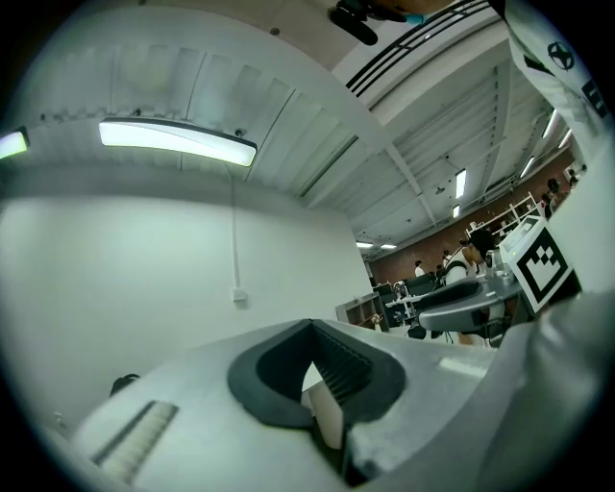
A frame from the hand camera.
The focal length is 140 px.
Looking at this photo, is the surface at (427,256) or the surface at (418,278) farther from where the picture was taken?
The surface at (427,256)
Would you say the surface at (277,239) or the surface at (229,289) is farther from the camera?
The surface at (277,239)
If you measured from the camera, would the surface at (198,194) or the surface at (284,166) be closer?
The surface at (198,194)
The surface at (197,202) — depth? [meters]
1.06 m
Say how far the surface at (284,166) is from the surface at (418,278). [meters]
3.86 m
